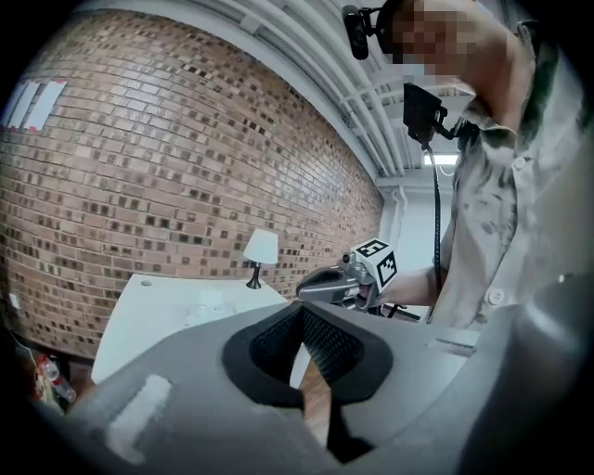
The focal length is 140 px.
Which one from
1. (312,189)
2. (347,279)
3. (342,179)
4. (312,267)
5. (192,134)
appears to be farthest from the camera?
(342,179)

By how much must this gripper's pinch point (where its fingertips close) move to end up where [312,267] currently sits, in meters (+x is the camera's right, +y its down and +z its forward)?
(0.132, 0.266, 1.245)

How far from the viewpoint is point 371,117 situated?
107.8 cm

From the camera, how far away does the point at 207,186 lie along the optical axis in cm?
64.4

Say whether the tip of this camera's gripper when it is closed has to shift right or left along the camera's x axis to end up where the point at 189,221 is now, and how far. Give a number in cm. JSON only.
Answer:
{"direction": "left", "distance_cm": 56.3}

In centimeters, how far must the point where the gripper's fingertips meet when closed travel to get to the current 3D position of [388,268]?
19.1

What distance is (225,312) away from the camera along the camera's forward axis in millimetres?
454

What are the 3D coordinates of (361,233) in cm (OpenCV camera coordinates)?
(98.7, -3.1, 207.2)

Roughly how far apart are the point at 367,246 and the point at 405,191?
2637 mm

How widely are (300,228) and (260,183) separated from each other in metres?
0.488

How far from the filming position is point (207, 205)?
663mm

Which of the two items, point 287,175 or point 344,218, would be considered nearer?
point 287,175

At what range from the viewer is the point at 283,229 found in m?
1.040

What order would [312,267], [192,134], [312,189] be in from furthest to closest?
[312,267] > [312,189] > [192,134]

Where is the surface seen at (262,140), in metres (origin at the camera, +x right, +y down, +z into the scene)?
(-0.234, -0.619, 0.797)

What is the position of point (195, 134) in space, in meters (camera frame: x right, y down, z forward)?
(-0.532, -0.526, 0.534)

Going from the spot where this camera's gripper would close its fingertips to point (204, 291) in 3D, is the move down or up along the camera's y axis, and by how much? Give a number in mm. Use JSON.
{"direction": "down", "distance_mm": 221}

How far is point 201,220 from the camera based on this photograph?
65.4 centimetres

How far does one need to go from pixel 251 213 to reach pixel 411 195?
2.983 meters

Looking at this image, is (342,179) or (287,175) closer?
(287,175)

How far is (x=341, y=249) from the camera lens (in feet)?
5.561

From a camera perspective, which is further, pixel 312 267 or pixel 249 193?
pixel 312 267

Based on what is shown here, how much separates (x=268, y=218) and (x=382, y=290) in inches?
32.49

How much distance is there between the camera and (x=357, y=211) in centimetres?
187.1

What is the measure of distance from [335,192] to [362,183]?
75.7 cm

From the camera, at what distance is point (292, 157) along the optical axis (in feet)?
3.229

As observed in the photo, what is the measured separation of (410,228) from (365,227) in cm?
101.9
